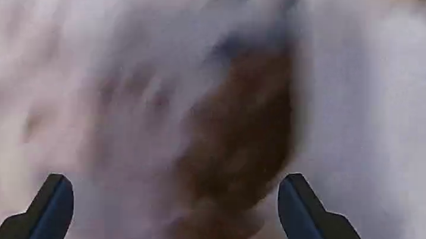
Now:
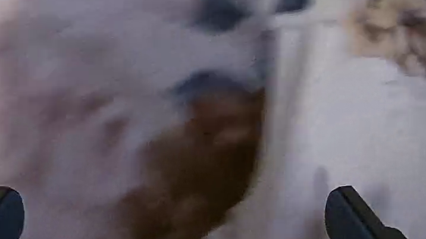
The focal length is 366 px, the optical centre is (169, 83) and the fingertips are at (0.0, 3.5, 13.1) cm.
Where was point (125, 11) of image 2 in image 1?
[151, 1]
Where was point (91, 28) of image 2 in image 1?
[125, 20]
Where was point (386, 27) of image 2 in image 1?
out of view
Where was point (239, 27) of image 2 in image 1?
out of view
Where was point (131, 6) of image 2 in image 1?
out of view
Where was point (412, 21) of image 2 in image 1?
out of view
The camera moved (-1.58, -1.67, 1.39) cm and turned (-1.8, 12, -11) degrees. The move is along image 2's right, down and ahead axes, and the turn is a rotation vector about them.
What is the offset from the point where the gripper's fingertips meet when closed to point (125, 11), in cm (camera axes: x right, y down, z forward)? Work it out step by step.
Same point in image 1: (151, 1)
Lens distortion: small
Without the rotation = (151, 1) rotated by (1.8, -12, 11) degrees = (90, -23)
Disparity in x = 90 - 125 = -35 px
Pixels from centre = 90 - 169 = -79 px
Depth = (focal length · move right - pixels from centre · move ahead) / disparity = (366 · (-1.58) - (-79) · 1.39) / (-35) = (-578.28 - (-109.81)) / (-35) = -468.47 / (-35) = 13.4 cm
Right of the camera = (x - centre x) · depth / focal length = (125 - 169) · 13.4 / 366 = -1.6 cm
Down from the camera = (y - centre y) · depth / focal length = (11 - 83) · 13.4 / 366 = -2.6 cm
Offset = (right, down, depth) - fingertips = (-1.6, -2.6, 13.4) - (0.0, 3.5, 13.1) = (-1.6, -6.1, 0.3) cm
Between the fingers? no
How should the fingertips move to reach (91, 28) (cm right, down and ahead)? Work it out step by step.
Same point in image 1: (125, 20)
Lens distortion: small
Without the rotation = (125, 20) rotated by (1.8, -12, 11) degrees = (59, -10)
Disparity in y = -10 - 28 = -38 px
Pixels from centre = -10 - 83 = -93 px
Depth = (focal length · move down - pixels from centre · move ahead) / disparity = (366 · (-1.67) - (-93) · 1.39) / (-38) = (-611.22 - (-129.27)) / (-38) = -481.95 / (-38) = 12.7 cm
Right of the camera = (x - centre x) · depth / focal length = (91 - 169) · 12.7 / 366 = -2.7 cm
Down from the camera = (y - centre y) · depth / focal length = (28 - 83) · 12.7 / 366 = -1.9 cm
Offset = (right, down, depth) - fingertips = (-2.7, -1.9, 12.7) - (0.0, 3.5, 13.1) = (-2.7, -5.4, -0.4) cm
Between the fingers? no
